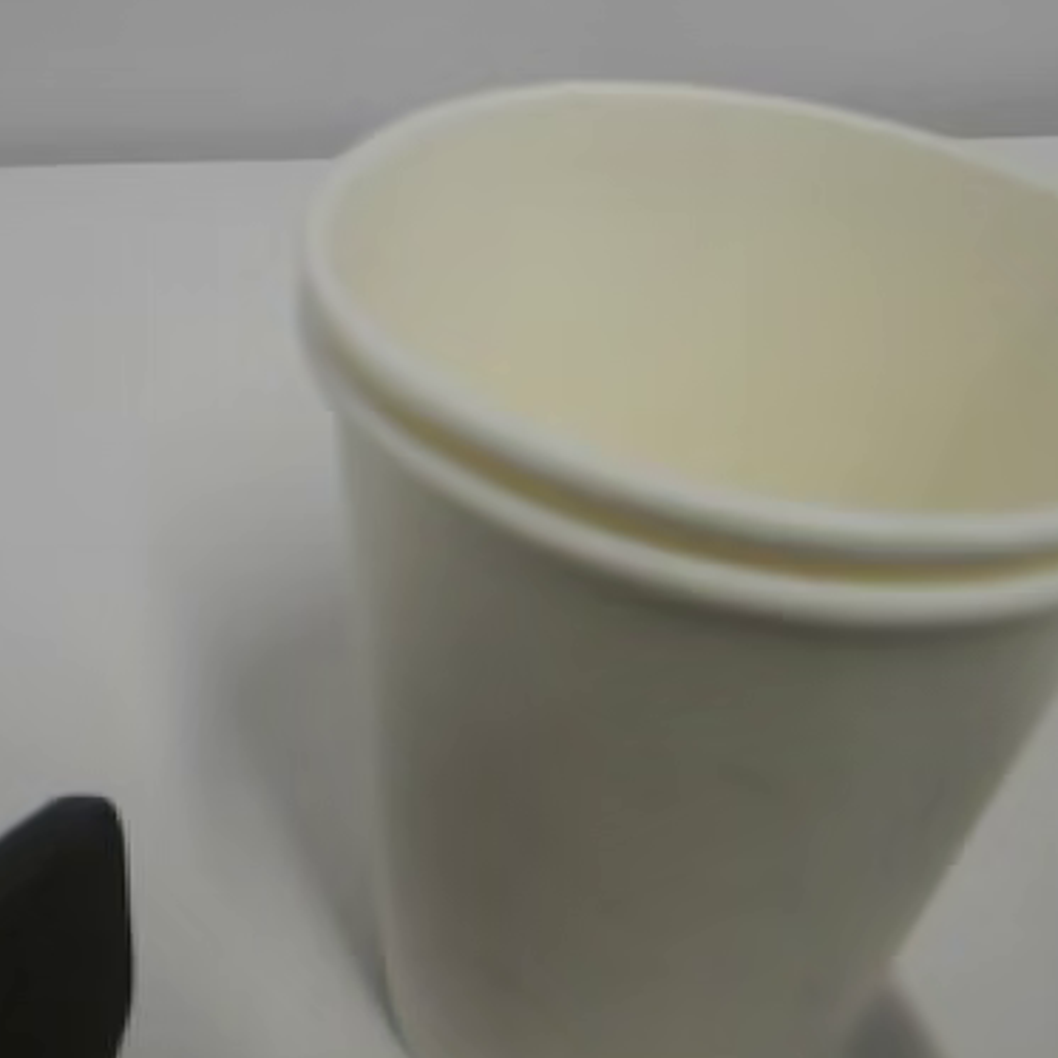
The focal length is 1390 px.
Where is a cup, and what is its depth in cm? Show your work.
Position in the image: (767, 426)
Edge pixels: (384, 904), (911, 134)
Span in the image = √((911 - 384)² + (904 - 134)²) = 933 px
Physical span ≈ 9.0 cm
Distance from the camera = focal length × physical span / span in the image = 1390 × 9.0 / 933 = 13.4 cm
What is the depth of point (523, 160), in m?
0.13
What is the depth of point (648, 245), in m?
0.14
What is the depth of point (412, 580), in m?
0.10
